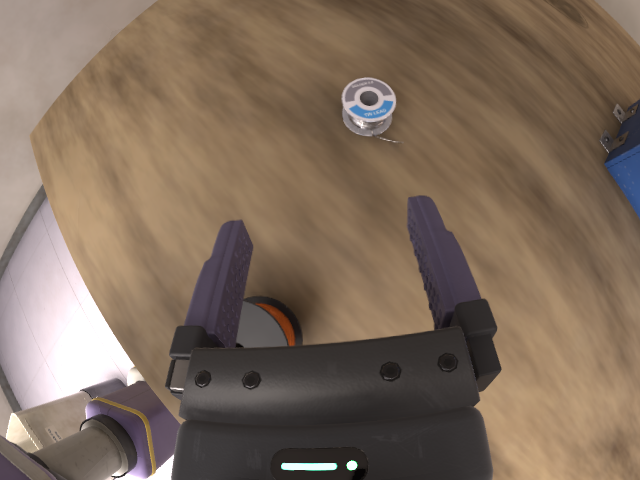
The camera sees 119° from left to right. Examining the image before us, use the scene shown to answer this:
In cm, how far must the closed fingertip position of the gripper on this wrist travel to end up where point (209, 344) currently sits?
6.9

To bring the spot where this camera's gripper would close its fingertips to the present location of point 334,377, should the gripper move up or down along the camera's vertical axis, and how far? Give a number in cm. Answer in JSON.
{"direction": "down", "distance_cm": 3.8}

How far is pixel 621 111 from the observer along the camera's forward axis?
273 millimetres

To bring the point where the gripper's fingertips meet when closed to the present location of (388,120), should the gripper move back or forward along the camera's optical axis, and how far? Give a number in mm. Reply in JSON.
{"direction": "forward", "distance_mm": 164}

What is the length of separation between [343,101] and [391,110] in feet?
0.150

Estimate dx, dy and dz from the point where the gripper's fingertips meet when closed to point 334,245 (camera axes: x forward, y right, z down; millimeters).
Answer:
(153, 11, 13)

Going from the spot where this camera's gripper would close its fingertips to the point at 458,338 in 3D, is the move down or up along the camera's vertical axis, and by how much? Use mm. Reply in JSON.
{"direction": "down", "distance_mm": 30}

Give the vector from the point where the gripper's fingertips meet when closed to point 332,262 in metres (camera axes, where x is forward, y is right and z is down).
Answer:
(0.151, 0.009, 0.028)

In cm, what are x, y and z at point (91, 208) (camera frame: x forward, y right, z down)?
(31.4, -28.8, -4.0)

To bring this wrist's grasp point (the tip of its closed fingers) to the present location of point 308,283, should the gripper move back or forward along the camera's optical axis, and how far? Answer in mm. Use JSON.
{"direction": "forward", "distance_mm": 150}

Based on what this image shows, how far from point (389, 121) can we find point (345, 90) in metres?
0.056

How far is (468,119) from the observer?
0.290 meters

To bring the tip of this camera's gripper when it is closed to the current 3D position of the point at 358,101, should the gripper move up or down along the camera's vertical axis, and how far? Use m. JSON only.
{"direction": "up", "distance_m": 0.123}

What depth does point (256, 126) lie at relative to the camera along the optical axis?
0.307 m

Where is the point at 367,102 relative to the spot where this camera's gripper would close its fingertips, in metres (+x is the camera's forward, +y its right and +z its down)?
(0.161, 0.046, -0.133)

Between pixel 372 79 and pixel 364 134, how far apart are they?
0.057m

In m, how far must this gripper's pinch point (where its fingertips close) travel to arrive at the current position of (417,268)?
0.172

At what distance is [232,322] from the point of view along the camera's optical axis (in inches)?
4.05

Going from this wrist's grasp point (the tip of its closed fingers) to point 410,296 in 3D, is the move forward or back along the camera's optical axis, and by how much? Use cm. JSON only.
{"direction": "forward", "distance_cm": 14.1}

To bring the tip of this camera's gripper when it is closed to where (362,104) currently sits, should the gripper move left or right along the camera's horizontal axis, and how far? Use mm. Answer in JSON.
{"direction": "right", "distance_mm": 37}
